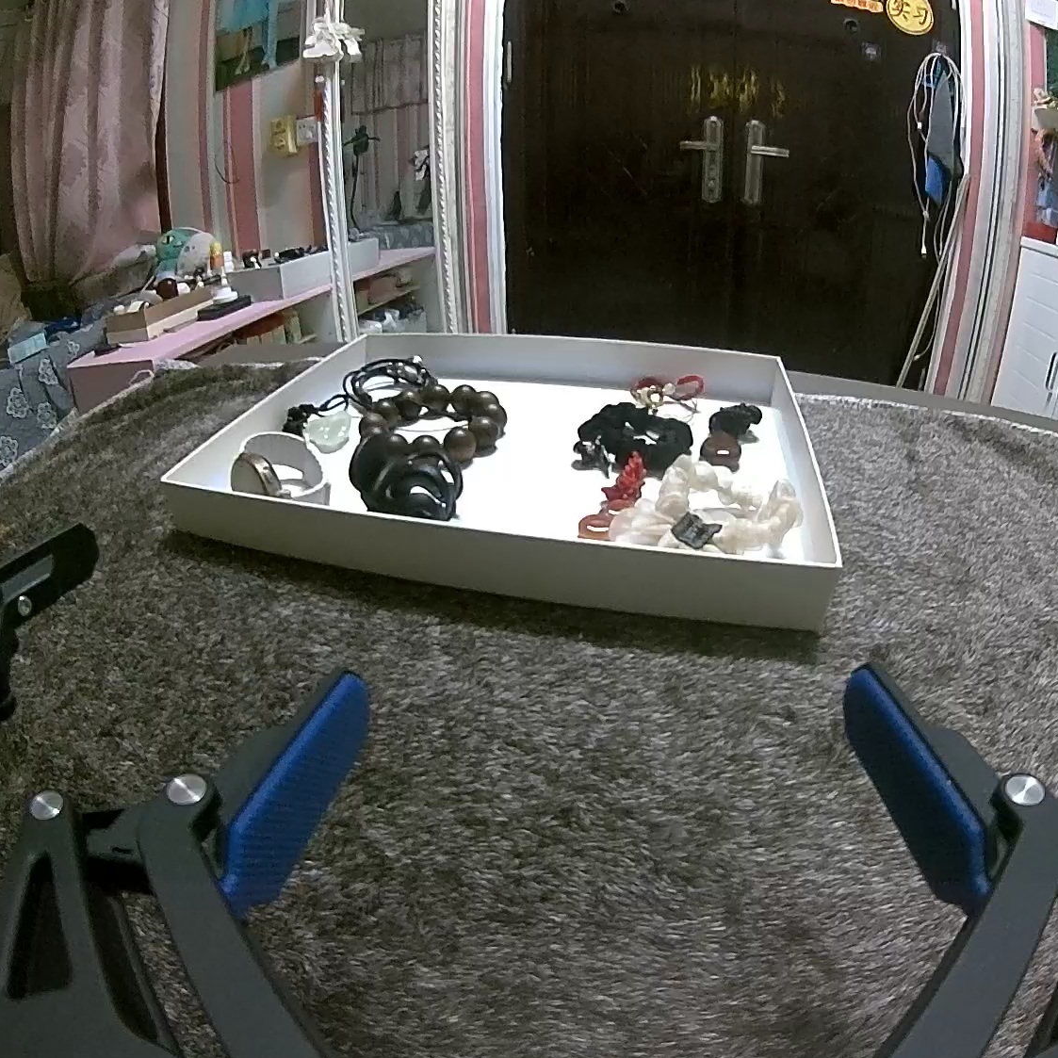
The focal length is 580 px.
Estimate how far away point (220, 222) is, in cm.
156.2
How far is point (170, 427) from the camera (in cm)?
37.8
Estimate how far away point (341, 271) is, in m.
1.565
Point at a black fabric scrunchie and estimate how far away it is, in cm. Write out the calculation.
Pixel: (619, 430)
Opposite edges: (578, 433), (692, 443)
Span in the image = sqrt((692 - 578)**2 + (443 - 433)**2) = 114 px
True span ~ 6.7 cm
Distance = focal length * true span / span in the image = 580 * 6.7 / 114 = 34.1 cm
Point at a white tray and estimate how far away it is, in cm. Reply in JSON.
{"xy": [525, 502], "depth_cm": 29.5}
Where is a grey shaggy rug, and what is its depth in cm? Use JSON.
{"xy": [609, 859], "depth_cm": 14.0}
